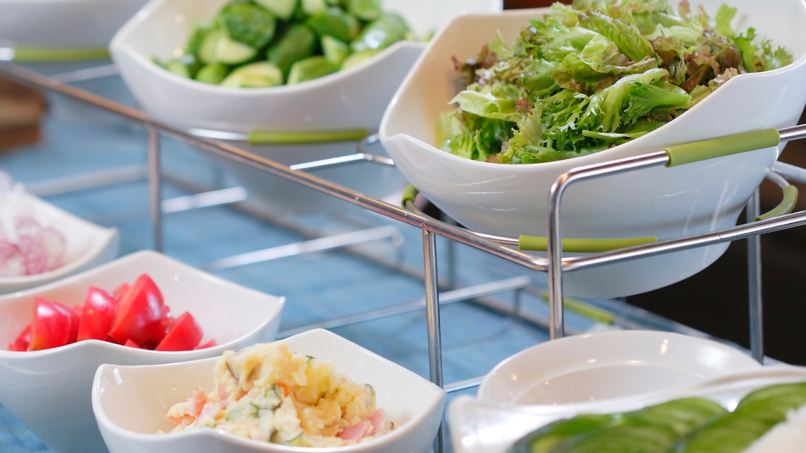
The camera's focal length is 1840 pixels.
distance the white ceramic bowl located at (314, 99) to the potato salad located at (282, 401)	293 mm
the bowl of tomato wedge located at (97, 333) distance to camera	970 mm
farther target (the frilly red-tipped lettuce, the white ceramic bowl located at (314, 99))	the white ceramic bowl
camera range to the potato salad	850 mm
